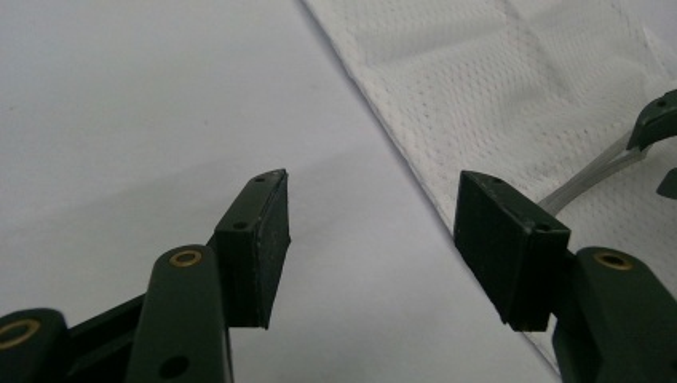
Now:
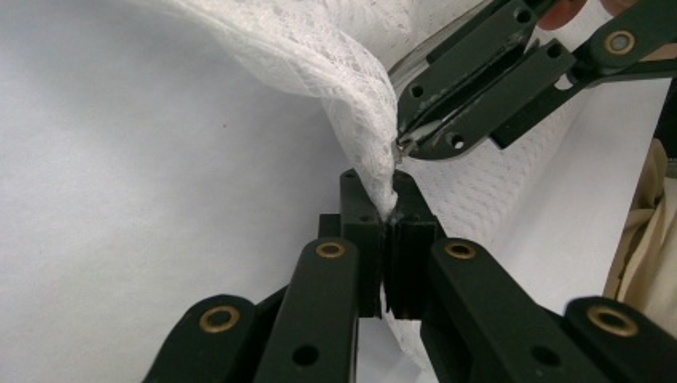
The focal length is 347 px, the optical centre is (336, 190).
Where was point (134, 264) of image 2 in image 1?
[378, 252]
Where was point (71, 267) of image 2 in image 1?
[347, 242]
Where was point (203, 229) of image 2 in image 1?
[418, 245]
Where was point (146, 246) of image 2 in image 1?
[386, 244]
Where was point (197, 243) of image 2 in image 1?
[413, 253]
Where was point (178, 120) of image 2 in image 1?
[414, 175]
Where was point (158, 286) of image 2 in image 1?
[388, 271]
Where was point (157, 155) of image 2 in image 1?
[400, 192]
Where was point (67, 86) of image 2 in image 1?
[363, 141]
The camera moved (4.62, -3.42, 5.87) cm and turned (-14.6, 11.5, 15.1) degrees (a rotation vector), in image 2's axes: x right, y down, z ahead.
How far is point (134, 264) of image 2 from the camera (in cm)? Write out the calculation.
Same point in image 1: (378, 252)
Lens distortion: small
Corrected for the turn = (378, 252) rotated by (14.6, -11.5, -15.1) degrees = (311, 160)
Parallax in x = 311 - 134 = 177 px
Pixels from centre = 311 - 336 = -25 px
Depth = (focal length × move right - pixels from centre × move ahead) / parallax = (347 × 4.62 - (-25) × 5.87) / 177 = (1603.14 - (-146.75)) / 177 = 1749.89 / 177 = 9.9 cm
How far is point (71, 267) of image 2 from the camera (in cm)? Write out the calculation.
Same point in image 1: (347, 242)
Lens distortion: small
Corrected for the turn = (347, 242) rotated by (14.6, -11.5, -15.1) degrees = (279, 158)
Parallax in x = 279 - 71 = 208 px
Pixels from centre = 279 - 336 = -57 px
Depth = (focal length × move right - pixels from centre × move ahead) / parallax = (347 × 4.62 - (-57) × 5.87) / 208 = (1603.14 - (-334.59)) / 208 = 1937.73 / 208 = 9.3 cm
